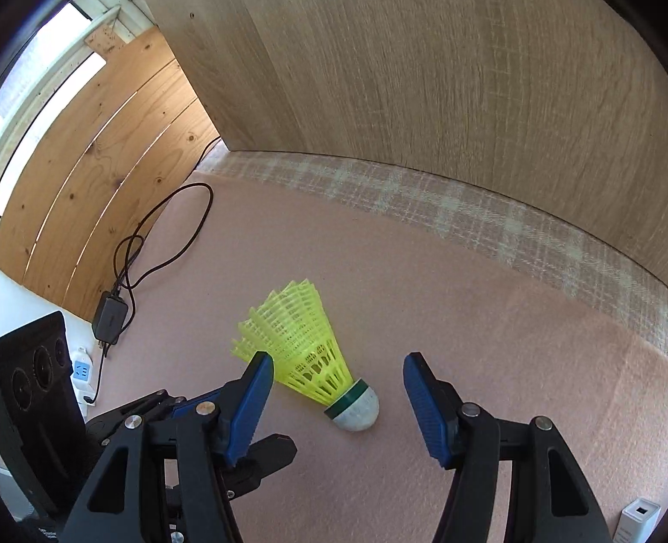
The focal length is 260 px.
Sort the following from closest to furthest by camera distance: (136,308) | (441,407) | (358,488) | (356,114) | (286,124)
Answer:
(441,407) < (358,488) < (356,114) < (286,124) < (136,308)

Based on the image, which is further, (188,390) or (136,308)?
(136,308)

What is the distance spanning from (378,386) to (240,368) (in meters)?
0.103

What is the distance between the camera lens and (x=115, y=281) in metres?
0.307

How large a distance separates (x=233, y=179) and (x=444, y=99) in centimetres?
25.5

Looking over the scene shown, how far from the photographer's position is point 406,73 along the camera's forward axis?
0.416 feet

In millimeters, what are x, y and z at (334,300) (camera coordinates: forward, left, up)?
(170, -1, -19)

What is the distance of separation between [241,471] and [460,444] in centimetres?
8.4

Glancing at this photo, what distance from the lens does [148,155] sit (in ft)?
1.011

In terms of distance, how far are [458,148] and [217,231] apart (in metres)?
0.238

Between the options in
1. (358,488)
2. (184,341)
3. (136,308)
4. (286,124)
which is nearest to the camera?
(358,488)

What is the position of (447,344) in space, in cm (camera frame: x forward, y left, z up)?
(13.1, -6.3, -3.9)

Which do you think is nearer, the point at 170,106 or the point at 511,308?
the point at 511,308

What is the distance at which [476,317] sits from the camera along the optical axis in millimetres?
131

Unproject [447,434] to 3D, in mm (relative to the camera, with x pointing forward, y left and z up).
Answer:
(62, -34, -48)

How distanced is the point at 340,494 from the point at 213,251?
237mm

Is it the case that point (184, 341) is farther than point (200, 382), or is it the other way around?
point (184, 341)

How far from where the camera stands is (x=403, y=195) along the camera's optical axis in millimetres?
187

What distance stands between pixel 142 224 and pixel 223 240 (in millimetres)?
221

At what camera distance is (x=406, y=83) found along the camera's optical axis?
13.4 centimetres

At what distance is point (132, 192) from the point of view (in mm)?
308

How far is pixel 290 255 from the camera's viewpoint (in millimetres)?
202

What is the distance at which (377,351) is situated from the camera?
0.477ft
